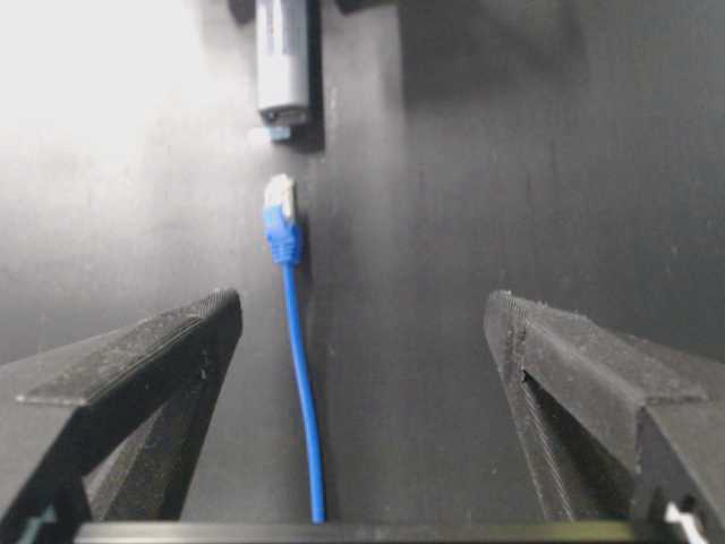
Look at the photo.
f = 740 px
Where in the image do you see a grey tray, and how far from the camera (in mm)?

I don't see the grey tray anywhere in the frame.

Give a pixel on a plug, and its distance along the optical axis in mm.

280,204, 287 mm

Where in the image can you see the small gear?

I can't find the small gear in this picture.

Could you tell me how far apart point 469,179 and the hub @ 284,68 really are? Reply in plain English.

They're about 93 mm apart.

